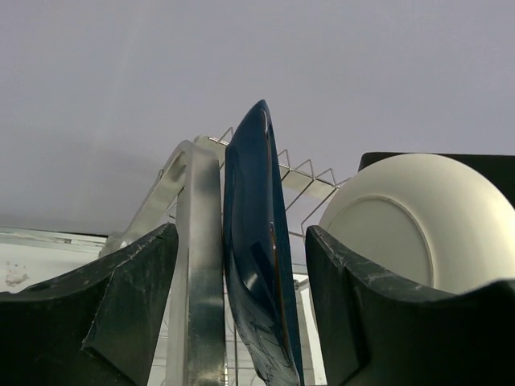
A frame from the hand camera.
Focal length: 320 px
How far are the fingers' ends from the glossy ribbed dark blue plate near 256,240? About 11 millimeters
